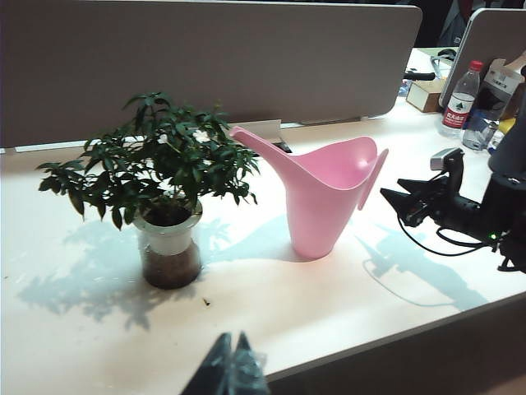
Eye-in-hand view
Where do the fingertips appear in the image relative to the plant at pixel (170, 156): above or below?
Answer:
below
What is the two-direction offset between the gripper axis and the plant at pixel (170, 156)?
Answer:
12.1 cm to the left, 10.5 cm down
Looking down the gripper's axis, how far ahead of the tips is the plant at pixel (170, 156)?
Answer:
37.6 cm
